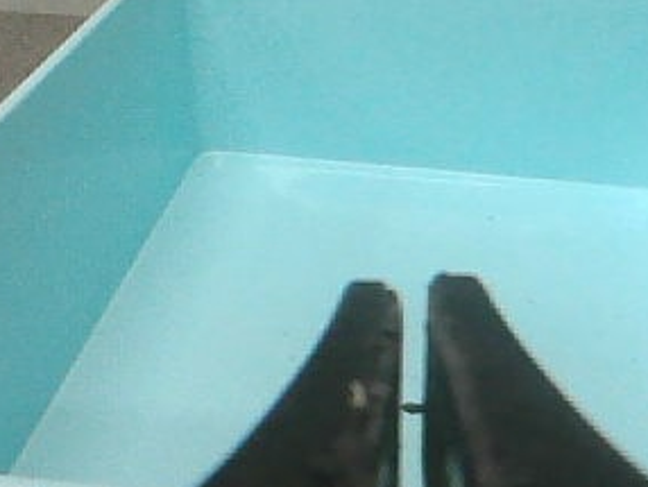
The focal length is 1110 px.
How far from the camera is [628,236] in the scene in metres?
0.445

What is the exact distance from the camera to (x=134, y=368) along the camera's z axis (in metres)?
0.374

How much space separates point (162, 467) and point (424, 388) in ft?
0.807

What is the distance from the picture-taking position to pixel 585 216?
458 mm

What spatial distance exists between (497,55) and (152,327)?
179 mm

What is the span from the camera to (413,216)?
457 mm

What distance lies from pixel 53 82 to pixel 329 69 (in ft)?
0.513

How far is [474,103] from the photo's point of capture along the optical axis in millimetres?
469

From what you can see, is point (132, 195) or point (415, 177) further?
point (415, 177)

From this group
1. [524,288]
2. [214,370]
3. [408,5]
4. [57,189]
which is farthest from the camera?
[408,5]

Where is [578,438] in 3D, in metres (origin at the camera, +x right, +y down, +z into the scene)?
(0.018, 0.014, 0.081)

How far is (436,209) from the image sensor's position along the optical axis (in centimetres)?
46.2

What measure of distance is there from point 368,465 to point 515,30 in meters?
0.393

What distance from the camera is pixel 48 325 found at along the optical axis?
354 millimetres

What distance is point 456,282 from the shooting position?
11.2 cm

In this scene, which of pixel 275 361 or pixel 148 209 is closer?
pixel 275 361

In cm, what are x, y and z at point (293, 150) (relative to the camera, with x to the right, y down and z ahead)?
(-1.4, -4.1, 49.3)

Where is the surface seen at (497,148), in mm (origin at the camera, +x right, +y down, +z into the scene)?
(75, -41, 478)

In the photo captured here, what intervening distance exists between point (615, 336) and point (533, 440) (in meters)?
0.325

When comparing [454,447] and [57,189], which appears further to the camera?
[57,189]

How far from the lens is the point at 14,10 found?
2.141 feet

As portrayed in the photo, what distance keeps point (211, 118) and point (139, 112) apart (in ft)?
0.249

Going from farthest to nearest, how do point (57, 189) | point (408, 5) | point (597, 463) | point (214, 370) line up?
point (408, 5) → point (214, 370) → point (57, 189) → point (597, 463)
